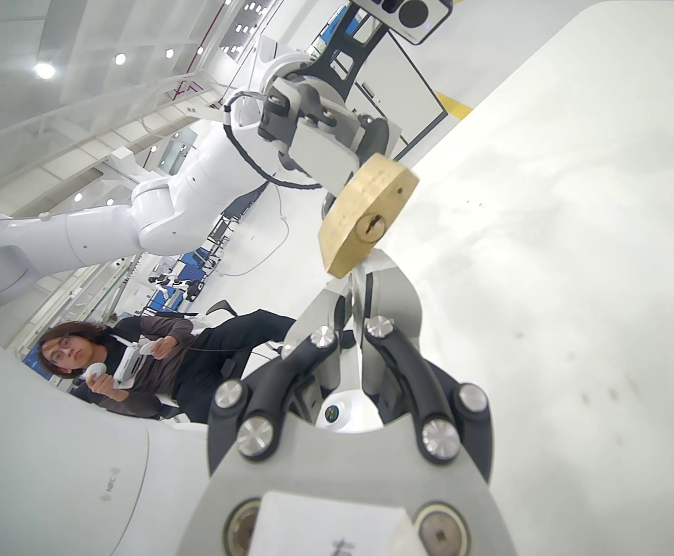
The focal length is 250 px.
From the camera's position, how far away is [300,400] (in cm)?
7.7

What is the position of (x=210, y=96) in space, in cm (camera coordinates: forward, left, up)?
(543.0, 279.9, 364.6)

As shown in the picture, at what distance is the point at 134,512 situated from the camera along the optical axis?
0.29 m

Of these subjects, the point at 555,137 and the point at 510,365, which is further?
the point at 555,137

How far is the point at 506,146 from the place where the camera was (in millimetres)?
352

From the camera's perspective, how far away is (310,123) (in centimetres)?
14.1

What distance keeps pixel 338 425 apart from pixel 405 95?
2234mm

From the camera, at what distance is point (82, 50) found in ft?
9.42

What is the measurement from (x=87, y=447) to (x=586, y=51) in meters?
0.87

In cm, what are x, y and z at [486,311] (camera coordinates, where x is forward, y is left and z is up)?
(25.7, -15.4, -5.1)

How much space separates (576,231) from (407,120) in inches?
86.80

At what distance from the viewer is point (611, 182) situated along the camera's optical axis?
222 mm

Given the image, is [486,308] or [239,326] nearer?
[486,308]

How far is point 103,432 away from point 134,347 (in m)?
0.98

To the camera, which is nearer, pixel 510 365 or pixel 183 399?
pixel 510 365

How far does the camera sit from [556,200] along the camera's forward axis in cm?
25.8

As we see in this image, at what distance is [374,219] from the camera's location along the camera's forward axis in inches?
4.33

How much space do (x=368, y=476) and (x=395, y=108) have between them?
2.39 m

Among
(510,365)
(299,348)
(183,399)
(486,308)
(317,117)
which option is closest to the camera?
(299,348)

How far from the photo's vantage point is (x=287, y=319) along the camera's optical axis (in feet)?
4.18

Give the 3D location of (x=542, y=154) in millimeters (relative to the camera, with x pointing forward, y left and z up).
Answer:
(298, -251, 131)

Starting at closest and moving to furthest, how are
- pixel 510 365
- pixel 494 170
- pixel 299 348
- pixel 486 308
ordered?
pixel 299 348 < pixel 510 365 < pixel 486 308 < pixel 494 170
